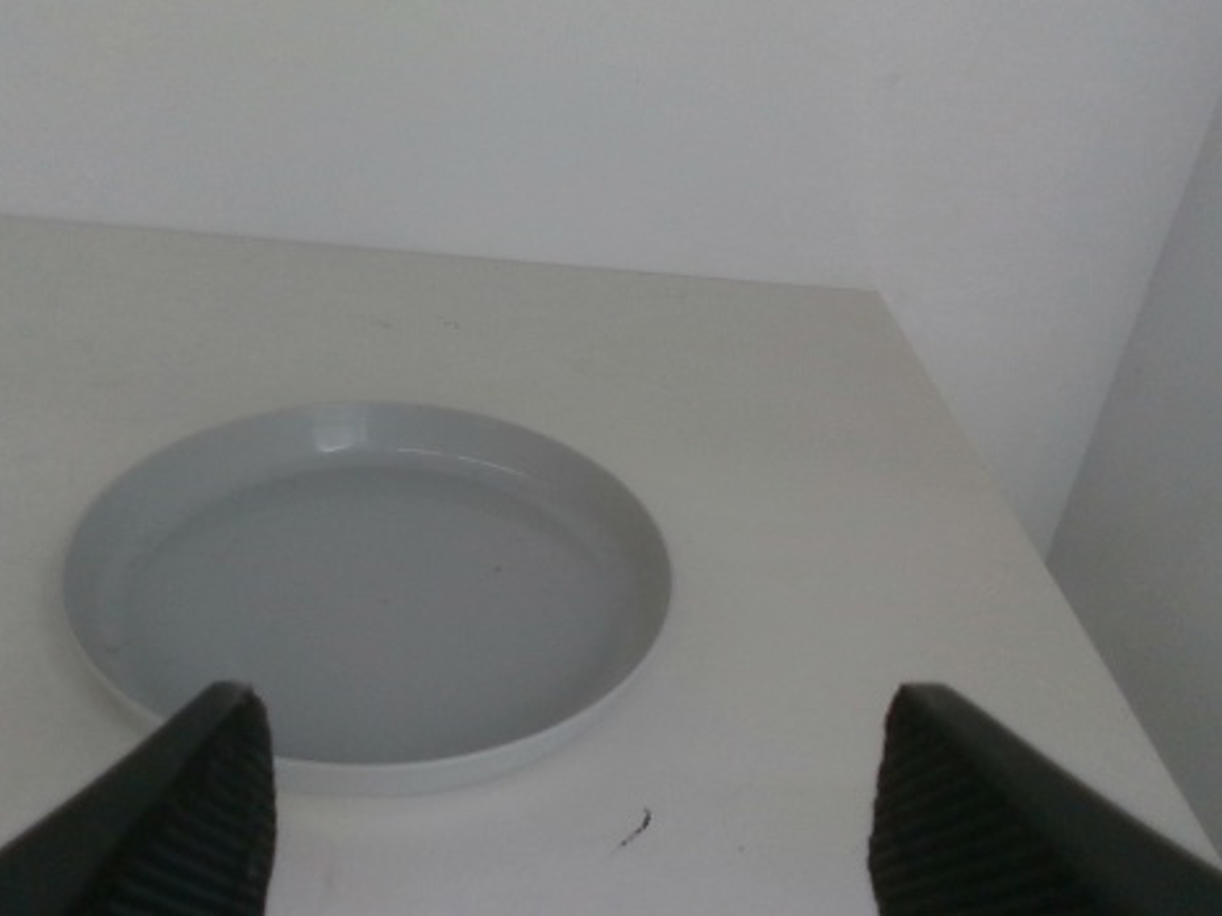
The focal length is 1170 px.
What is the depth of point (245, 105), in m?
0.60
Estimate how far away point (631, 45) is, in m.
0.59
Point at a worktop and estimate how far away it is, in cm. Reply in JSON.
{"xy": [214, 294], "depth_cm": 57.8}
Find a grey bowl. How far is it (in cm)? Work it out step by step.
Pixel: (372, 585)
Edge pixels: (80, 523), (651, 643)
Apparent size = √((651 − 80)² + (643 − 523)²) = 583 px
Actual size ≈ 19.0 cm
Distance = focal length × actual size / apparent size = 1170 × 19.0 / 583 = 38.1 cm
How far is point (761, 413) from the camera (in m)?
0.53
